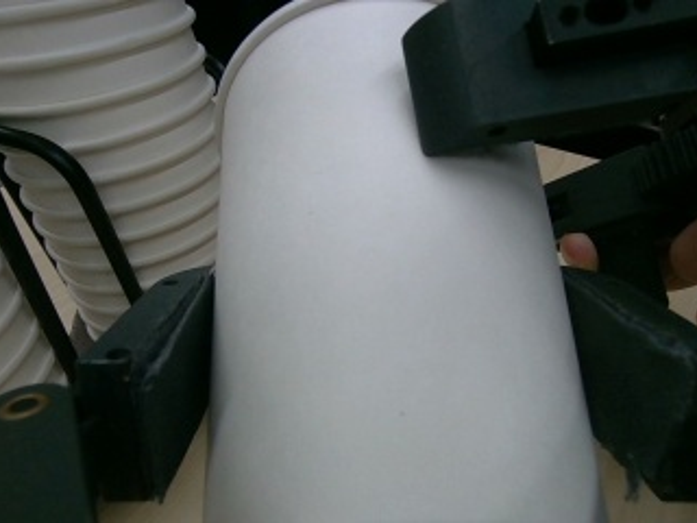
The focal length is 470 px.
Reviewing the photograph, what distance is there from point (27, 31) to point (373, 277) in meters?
0.14

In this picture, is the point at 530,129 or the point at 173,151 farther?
the point at 173,151

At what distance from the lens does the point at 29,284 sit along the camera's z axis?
0.512 feet

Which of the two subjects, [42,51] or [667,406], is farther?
[42,51]

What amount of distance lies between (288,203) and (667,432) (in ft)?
0.21

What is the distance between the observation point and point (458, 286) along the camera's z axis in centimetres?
6.9

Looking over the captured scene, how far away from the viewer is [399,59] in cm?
7.9

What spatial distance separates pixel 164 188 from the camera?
0.586 feet

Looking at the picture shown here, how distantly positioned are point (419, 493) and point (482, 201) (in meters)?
0.04

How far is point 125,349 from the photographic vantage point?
2.61 inches

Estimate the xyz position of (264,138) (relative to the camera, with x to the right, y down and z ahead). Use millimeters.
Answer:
(-15, -21, 82)

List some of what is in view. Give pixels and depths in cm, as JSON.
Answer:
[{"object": "cup", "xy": [375, 271], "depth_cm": 6.9}]

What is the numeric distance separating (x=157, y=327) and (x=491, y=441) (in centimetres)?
5.2

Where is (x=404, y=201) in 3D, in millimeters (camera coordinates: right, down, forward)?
(8, -9, 71)

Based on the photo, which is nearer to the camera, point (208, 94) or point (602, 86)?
point (602, 86)

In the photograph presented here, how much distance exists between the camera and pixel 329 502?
62 mm

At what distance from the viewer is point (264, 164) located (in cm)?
8.0

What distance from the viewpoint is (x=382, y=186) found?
0.07 metres
